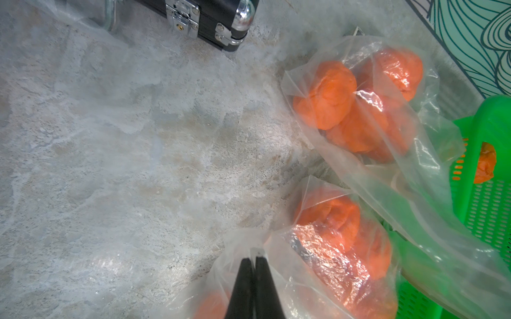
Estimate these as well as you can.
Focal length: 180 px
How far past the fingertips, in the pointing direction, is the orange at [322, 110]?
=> It's 12.3 centimetres.
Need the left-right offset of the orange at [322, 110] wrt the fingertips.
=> About 7.1 centimetres right.
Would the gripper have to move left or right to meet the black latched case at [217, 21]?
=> Going by the photo, left.
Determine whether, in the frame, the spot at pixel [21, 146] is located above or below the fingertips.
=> The spot at pixel [21, 146] appears above the fingertips in the frame.
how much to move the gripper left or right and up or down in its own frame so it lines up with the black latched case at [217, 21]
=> It's 2.9 centimetres left and 11.9 centimetres up in the gripper's frame.
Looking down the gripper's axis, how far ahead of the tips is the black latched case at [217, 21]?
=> Around 11.8 centimetres forward.
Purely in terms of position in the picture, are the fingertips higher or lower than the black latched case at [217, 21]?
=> The fingertips are lower in the picture.
